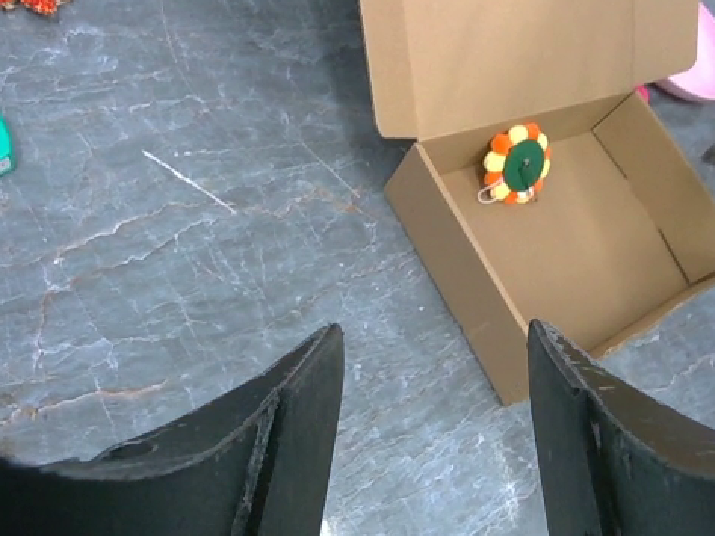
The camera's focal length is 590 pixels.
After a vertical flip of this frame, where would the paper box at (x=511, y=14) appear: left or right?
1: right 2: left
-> 1
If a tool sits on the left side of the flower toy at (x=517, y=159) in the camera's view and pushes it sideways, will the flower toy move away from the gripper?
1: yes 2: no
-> 1
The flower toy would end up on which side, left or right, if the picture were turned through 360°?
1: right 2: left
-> 1
